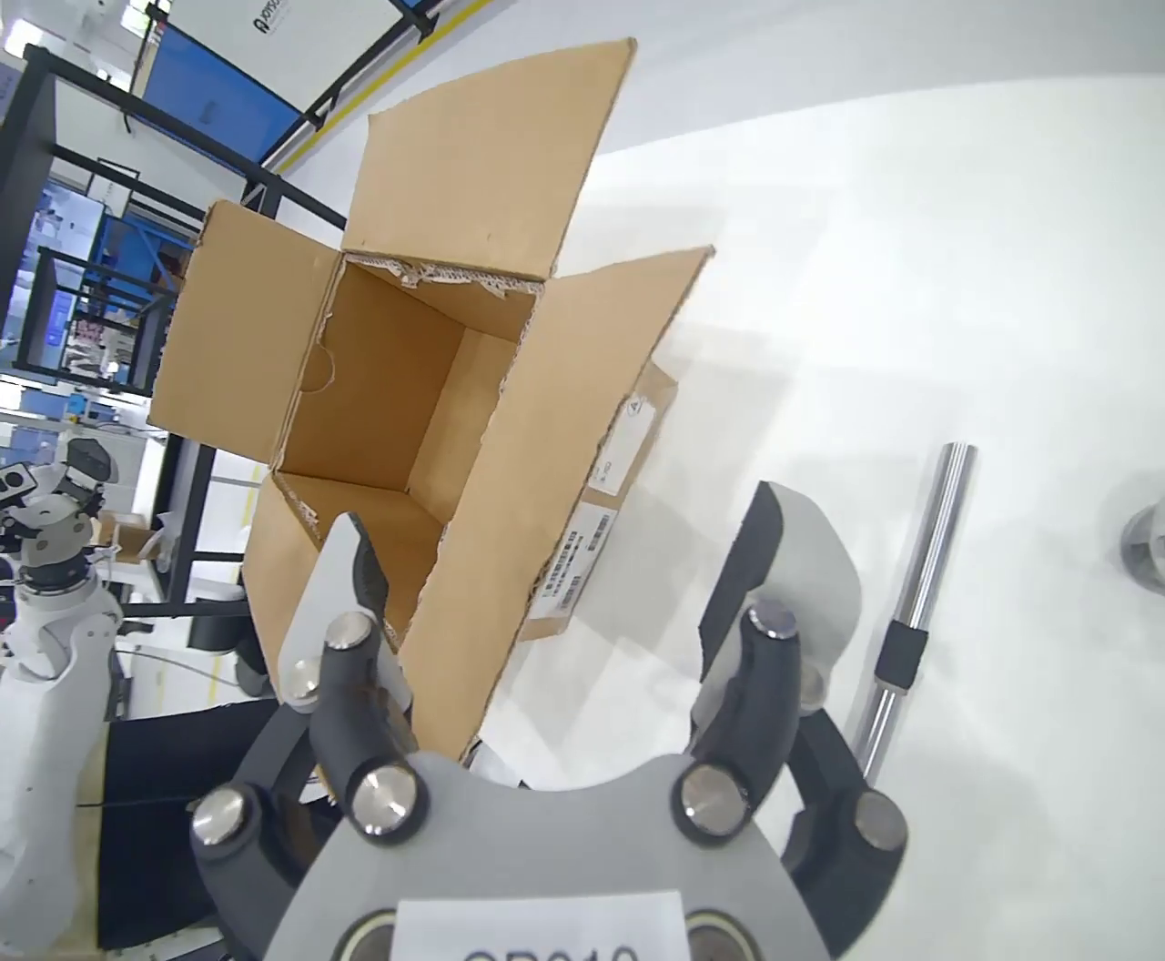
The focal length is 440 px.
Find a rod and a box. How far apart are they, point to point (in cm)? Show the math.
Rod: at (904, 642), depth ≈ 22.8 cm
Box: at (414, 379), depth ≈ 50.7 cm
Gap in the image plane ≈ 41.1 cm
Depth gap = 50.7 − 22.8 = 27.9 cm
Total distance = √(gap in the image plane² + depth gap²) = √(41.1² + 27.9²) = 49.7 cm
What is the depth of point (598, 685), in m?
0.358
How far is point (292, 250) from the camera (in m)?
0.405
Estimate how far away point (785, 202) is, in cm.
31.9
